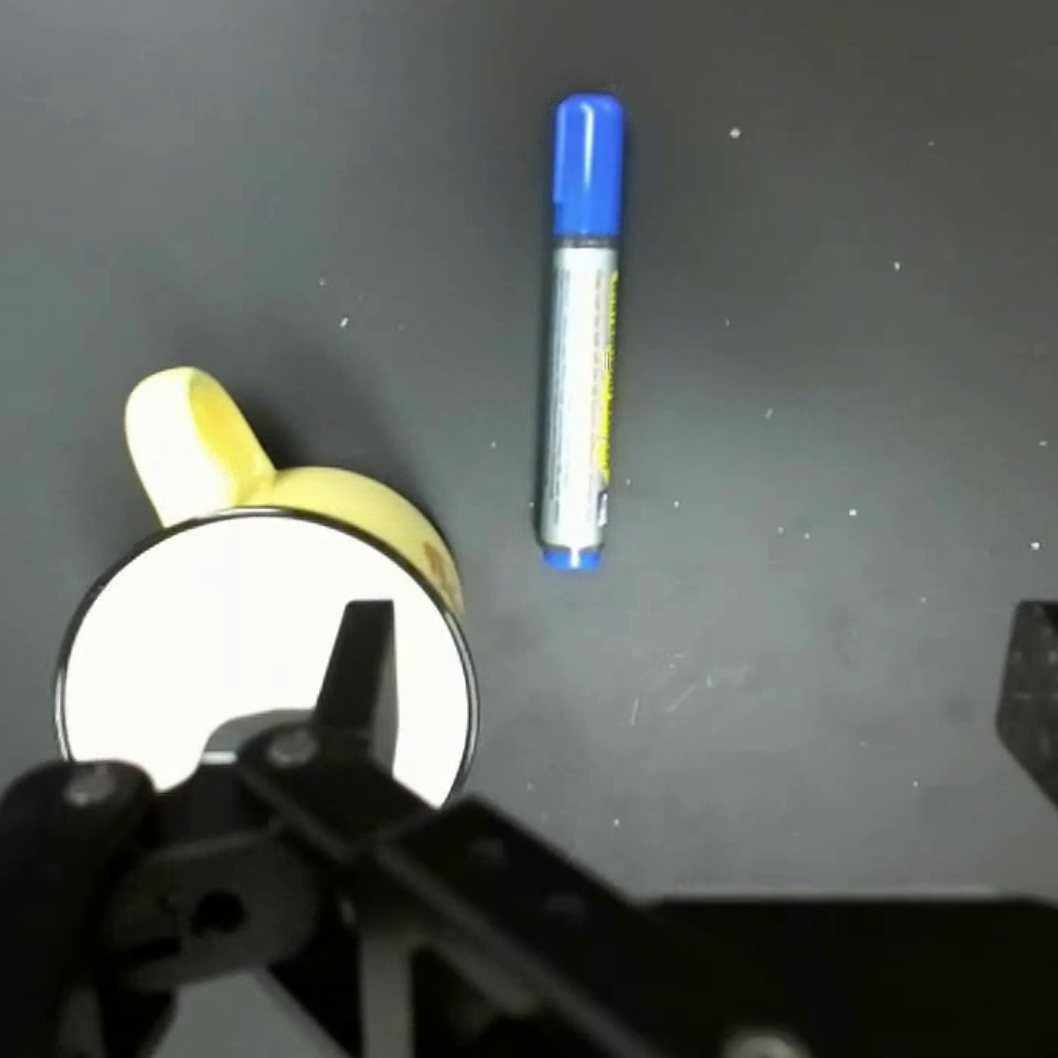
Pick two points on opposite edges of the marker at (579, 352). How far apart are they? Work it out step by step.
Real size ≈ 12.9 cm
Endpoints: (570, 570), (591, 94)
Size in pixels = sqrt((591 - 570)^2 + (570 - 94)^2) = 476 px
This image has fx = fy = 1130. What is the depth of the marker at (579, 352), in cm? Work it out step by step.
Distance = focal length * real size / size in pixels = 1130 * 12.9 / 476 = 30.6 cm
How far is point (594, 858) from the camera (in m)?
0.358
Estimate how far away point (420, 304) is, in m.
0.322
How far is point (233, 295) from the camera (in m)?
0.320
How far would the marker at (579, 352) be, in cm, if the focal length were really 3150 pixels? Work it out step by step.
Distance = focal length * real size / size in pixels = 3150 * 12.9 / 476 = 85.4 cm
